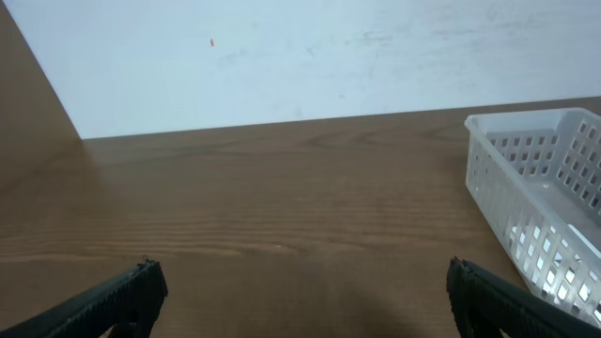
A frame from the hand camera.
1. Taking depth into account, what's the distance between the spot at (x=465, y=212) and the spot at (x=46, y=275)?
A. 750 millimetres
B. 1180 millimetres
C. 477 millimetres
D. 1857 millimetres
C
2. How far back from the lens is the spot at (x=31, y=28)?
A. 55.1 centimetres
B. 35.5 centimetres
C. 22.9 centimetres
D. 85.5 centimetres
A
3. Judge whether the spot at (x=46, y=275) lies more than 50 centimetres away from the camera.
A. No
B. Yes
A
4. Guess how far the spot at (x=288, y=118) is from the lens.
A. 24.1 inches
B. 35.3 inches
A
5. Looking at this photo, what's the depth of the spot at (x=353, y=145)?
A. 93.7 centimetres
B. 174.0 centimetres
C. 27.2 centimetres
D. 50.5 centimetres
D
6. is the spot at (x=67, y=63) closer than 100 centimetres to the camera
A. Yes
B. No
A
